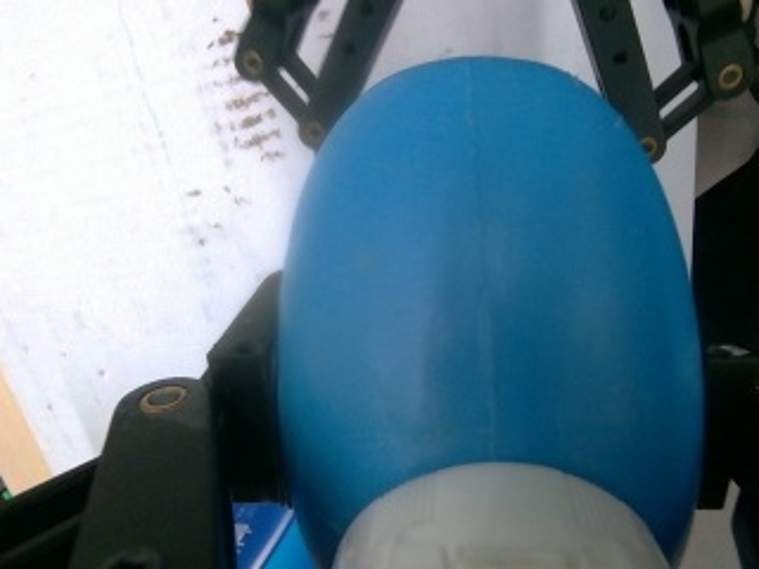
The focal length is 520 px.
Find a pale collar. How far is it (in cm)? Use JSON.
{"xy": [499, 529], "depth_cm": 5.0}
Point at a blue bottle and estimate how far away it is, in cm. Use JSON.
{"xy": [487, 285], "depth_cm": 6.5}
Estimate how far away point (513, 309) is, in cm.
6.4
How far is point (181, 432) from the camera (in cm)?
6.4
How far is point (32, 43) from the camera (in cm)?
30.0
